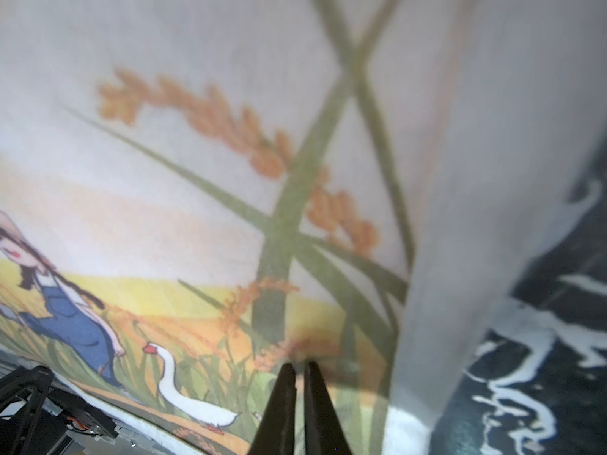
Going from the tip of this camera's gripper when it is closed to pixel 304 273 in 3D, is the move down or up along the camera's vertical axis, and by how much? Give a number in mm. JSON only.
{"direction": "up", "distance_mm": 39}

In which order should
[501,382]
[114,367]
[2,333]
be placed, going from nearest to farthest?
[501,382], [114,367], [2,333]

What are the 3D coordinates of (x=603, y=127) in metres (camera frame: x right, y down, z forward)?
(0.050, -0.016, 0.043)

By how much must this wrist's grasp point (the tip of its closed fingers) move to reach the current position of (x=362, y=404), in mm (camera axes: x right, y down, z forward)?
(23, 14, 6)

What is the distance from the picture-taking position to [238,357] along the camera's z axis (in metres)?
0.112

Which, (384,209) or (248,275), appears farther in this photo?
(248,275)

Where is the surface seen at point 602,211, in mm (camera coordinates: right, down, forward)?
(57, -3, 49)

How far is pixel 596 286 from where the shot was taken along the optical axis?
0.056 m

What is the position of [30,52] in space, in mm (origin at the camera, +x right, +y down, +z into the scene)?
(-61, -37, 57)

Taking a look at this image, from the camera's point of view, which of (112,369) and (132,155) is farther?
(112,369)

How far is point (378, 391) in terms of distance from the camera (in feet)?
0.309

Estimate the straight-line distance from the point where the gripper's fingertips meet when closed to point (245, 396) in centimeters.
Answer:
5.6

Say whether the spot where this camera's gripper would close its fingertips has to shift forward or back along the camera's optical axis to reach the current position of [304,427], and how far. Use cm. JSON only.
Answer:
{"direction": "back", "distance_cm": 3.1}

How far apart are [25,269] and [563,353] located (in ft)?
0.708

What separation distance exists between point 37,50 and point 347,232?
80 mm

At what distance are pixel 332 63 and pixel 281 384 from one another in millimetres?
83

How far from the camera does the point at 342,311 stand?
7.8 centimetres

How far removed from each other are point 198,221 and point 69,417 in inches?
16.68

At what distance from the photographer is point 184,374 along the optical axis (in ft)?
0.464

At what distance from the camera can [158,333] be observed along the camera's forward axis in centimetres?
12.5

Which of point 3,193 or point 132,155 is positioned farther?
point 3,193

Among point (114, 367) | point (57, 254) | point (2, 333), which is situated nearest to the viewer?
point (57, 254)

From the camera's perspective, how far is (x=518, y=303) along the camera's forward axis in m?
0.063

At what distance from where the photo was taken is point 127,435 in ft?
0.959

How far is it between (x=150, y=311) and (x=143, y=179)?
0.234 feet

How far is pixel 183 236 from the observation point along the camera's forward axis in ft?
0.250
